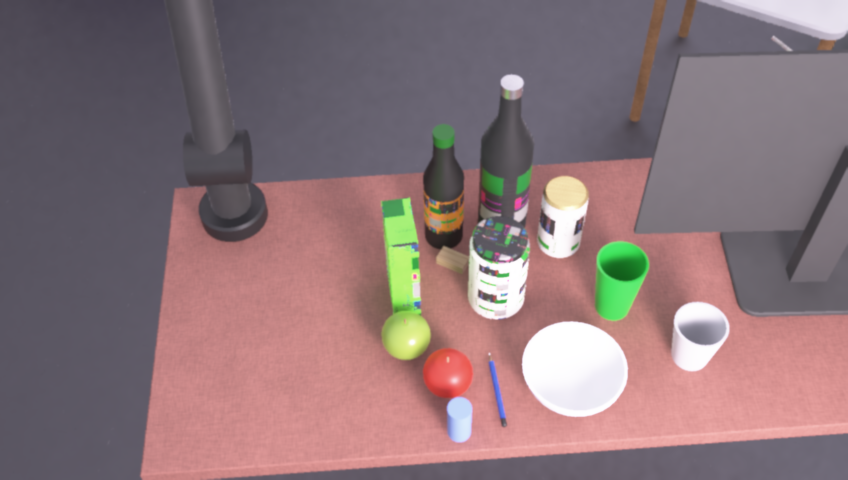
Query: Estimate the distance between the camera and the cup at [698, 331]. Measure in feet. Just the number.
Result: 4.4
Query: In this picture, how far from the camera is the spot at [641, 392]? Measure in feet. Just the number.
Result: 4.3
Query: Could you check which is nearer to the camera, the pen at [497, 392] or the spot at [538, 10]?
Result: pen at [497, 392]
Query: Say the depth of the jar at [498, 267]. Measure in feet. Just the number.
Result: 4.2
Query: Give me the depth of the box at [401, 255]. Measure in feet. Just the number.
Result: 4.2
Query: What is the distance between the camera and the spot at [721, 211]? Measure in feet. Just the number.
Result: 4.3
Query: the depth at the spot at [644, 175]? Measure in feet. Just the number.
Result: 5.1
